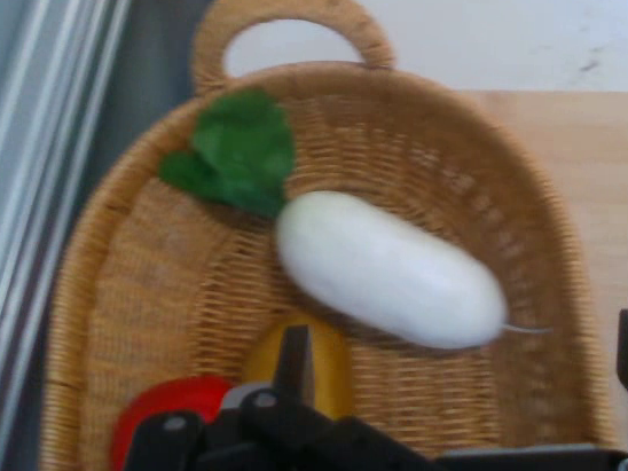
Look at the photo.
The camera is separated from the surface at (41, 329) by 56.3 cm.
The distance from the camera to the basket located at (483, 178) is 36.3 cm.
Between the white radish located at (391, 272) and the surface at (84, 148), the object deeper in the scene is the surface at (84, 148).
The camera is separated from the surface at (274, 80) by 38.3 cm.
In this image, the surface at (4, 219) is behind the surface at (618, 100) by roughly 16.2 cm.
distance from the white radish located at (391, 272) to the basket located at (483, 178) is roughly 7.3 cm
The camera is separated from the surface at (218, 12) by 35.4 cm.
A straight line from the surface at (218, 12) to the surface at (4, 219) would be 30.6 cm long.
